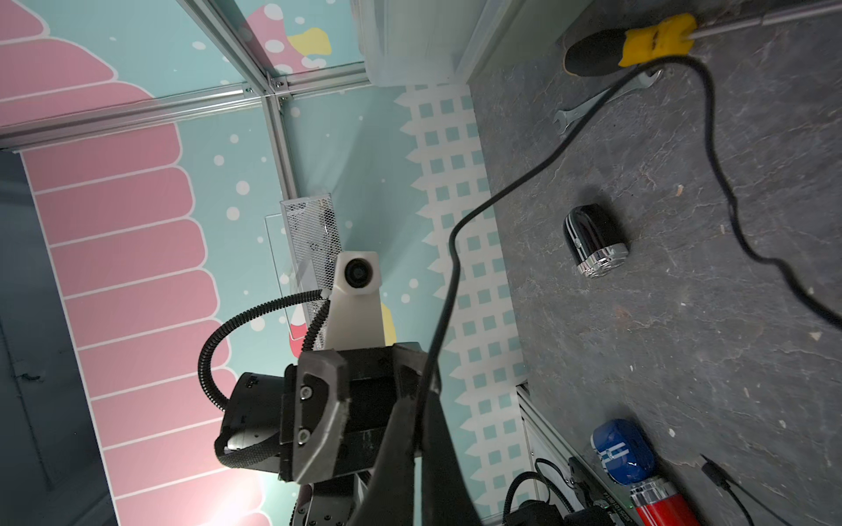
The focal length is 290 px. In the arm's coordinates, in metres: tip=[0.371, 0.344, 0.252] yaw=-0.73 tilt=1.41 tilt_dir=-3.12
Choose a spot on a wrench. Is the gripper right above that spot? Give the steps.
Wrench: at (565, 115)
Where the gripper would land: right of the image
Error right in the image: about -0.233 m
Error up in the image: about -0.154 m
Image right, in the arm's axes = (cos(yaw), sin(yaw)) = (cos(-0.73), sin(-0.73)) = (0.745, -0.667)
Image up, in the arm's axes = (-sin(yaw), cos(yaw)) = (0.667, 0.745)
Move = error right * image right + error up * image up = -0.233 * (0.745, -0.667) + (-0.154) * (0.667, 0.745) = (-0.276, 0.041) m
Target = tip + move = (0.371, 0.344) + (-0.276, 0.041) = (0.095, 0.385) m
Distance to move = sqrt((-0.276)^2 + 0.041^2) = 0.279 m
Lined up (within 0.02 m)? 0.279 >= 0.02, so no
